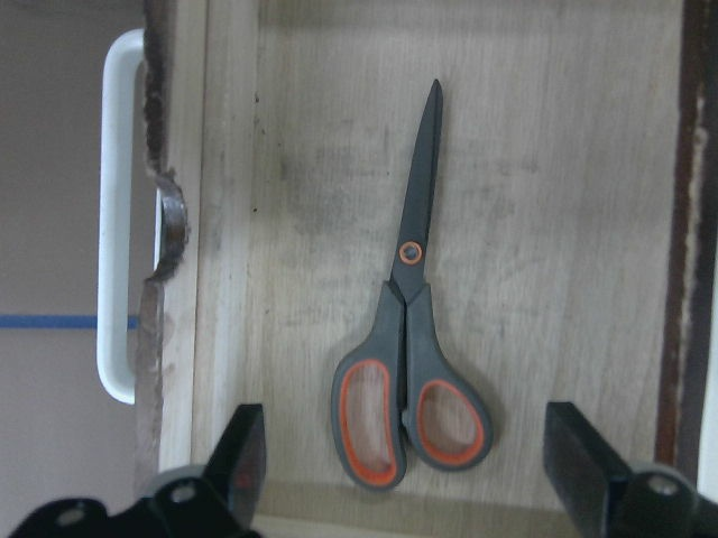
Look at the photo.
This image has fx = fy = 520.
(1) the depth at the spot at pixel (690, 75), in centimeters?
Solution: 23.0 centimeters
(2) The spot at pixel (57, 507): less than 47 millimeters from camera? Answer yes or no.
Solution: no
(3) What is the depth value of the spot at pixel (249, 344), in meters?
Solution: 0.258 meters
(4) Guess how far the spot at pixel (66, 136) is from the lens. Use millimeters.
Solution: 362 millimeters
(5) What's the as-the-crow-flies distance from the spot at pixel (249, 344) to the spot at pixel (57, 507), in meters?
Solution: 0.162 meters
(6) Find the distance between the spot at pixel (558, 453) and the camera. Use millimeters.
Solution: 138 millimeters
